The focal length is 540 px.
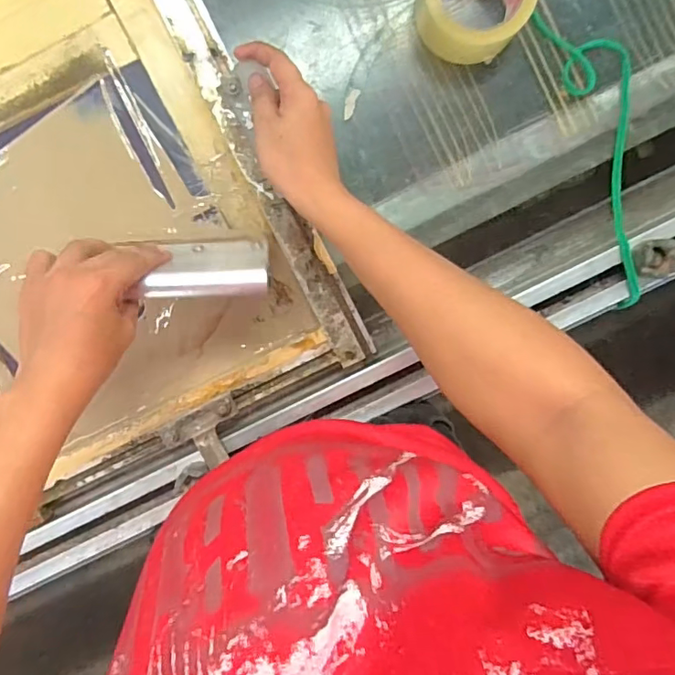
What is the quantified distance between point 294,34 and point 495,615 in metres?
0.52

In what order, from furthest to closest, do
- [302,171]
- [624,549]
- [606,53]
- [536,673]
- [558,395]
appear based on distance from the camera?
[606,53], [302,171], [558,395], [624,549], [536,673]

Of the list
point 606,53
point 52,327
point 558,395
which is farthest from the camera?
point 606,53

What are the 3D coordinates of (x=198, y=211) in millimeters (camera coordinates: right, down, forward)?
(-139, -126, 526)

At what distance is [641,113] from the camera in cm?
54.7

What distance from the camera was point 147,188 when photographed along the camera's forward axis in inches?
20.58

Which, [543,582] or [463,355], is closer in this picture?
[543,582]

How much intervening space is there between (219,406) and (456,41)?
420 millimetres

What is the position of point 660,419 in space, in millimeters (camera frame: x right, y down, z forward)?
(761, 191, 1340)

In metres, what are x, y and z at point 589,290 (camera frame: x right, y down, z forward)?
(0.254, -0.049, 0.564)

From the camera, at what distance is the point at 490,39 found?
50.6 centimetres

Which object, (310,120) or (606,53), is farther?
(606,53)

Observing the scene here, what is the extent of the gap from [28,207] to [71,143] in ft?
0.26

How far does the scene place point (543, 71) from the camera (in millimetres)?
538

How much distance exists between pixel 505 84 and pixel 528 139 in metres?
0.06

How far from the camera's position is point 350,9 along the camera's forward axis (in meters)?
0.52

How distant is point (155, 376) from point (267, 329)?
12.8 cm

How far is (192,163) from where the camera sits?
0.51 metres

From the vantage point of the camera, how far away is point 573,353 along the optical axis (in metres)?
0.33

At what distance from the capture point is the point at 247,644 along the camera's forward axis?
243mm

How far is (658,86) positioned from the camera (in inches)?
21.47

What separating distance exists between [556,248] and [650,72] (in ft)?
0.63

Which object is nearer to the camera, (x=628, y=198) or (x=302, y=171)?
(x=302, y=171)
